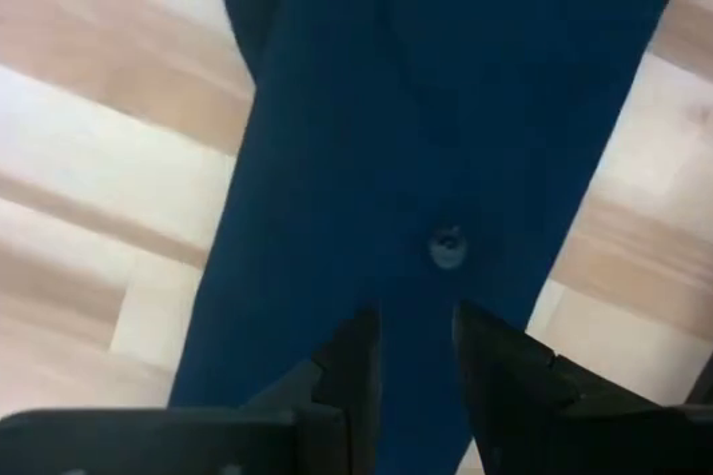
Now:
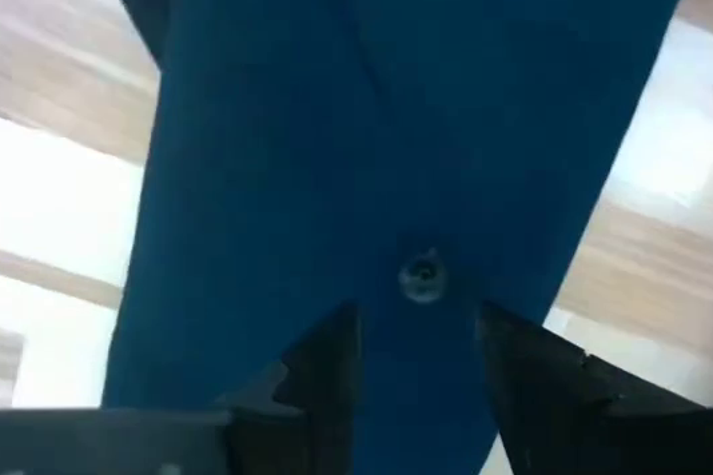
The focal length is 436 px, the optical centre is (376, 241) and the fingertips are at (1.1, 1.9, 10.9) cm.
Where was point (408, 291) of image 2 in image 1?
[435, 258]
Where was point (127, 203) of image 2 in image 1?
[217, 183]
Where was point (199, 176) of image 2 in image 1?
[275, 165]
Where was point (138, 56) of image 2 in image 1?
[238, 72]
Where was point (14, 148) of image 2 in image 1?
[135, 138]
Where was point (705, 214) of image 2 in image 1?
[675, 208]
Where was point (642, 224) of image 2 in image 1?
[626, 216]
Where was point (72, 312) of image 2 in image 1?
[165, 269]
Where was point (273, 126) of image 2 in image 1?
[335, 128]
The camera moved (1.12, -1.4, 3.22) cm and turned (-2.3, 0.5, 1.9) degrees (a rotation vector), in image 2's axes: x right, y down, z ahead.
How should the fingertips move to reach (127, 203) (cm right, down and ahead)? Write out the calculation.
Match in image 1: (217, 183)
Lens distortion: small
With the camera's turn undone = (217, 183) rotated by (2.3, -0.5, -1.9) degrees = (210, 170)
Parallax in x = 210 - 127 = 83 px
Pixels from centre = 210 - 376 = -166 px
Depth = (focal length · move right - pixels from centre · move ahead) / parallax = (436 · 1.12 - (-166) · 3.22) / 83 = (488.32 - (-534.52)) / 83 = 1022.84 / 83 = 12.3 cm
Right of the camera = (x - centre x) · depth / focal length = (127 - 376) · 12.3 / 436 = -7.0 cm
Down from the camera = (y - centre y) · depth / focal length = (203 - 241) · 12.3 / 436 = -1.1 cm
From the fingertips = (right, down, depth) - fingertips = (-7.0, -1.1, 12.3) - (1.1, 1.9, 10.9) = (-8.1, -3.0, 1.4) cm
Would closing now pinch that exact spot? no
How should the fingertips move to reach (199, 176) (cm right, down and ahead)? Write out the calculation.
Match in image 1: (275, 165)
Lens distortion: small
With the camera's turn undone = (275, 165) rotated by (2.3, -0.5, -1.9) degrees = (267, 150)
Parallax in x = 267 - 199 = 68 px
Pixels from centre = 267 - 376 = -109 px
Depth = (focal length · move right - pixels from centre · move ahead) / parallax = (436 · 1.12 - (-109) · 3.22) / 68 = (488.32 - (-350.98)) / 68 = 839.3 / 68 = 12.3 cm
Right of the camera = (x - centre x) · depth / focal length = (199 - 376) · 12.3 / 436 = -5.0 cm
Down from the camera = (y - centre y) · depth / focal length = (176 - 241) · 12.3 / 436 = -1.8 cm
From the fingertips = (right, down, depth) - fingertips = (-5.0, -1.8, 12.3) - (1.1, 1.9, 10.9) = (-6.1, -3.7, 1.4) cm
Would closing now pinch that exact spot? no
